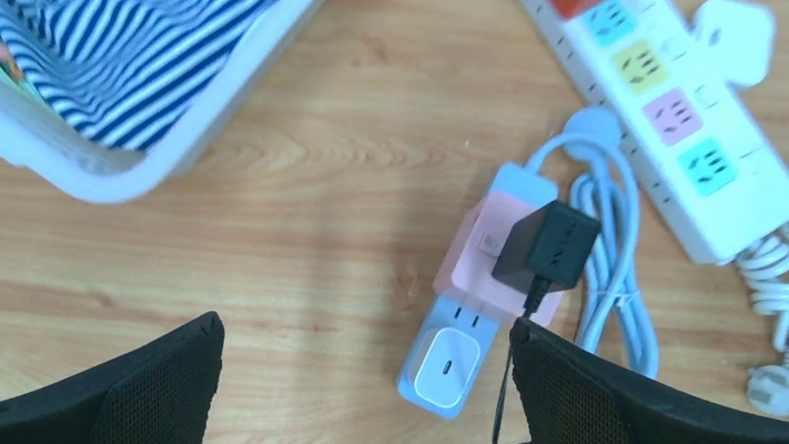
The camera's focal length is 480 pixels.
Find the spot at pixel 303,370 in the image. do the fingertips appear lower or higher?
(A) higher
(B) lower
(A)
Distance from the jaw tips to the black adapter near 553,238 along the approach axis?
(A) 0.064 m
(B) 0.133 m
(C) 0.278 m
(A)
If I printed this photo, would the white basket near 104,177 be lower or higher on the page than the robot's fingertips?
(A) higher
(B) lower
(A)
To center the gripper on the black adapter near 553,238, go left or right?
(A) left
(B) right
(B)
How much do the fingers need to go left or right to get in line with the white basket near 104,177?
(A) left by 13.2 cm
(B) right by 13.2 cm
(A)
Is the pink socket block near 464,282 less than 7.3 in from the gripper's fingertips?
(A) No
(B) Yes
(B)
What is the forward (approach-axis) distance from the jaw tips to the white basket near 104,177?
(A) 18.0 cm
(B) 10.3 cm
(B)
